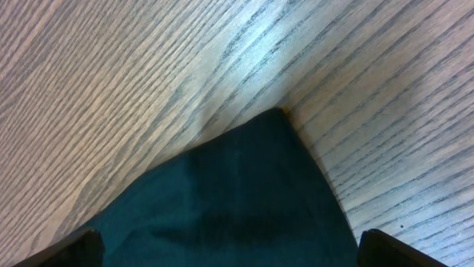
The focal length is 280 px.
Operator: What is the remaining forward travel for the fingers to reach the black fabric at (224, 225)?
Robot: 0.072 metres
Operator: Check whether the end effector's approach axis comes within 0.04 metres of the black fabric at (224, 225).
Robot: no
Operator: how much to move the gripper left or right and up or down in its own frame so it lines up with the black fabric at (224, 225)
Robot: left by 0.004 metres, down by 0.056 metres
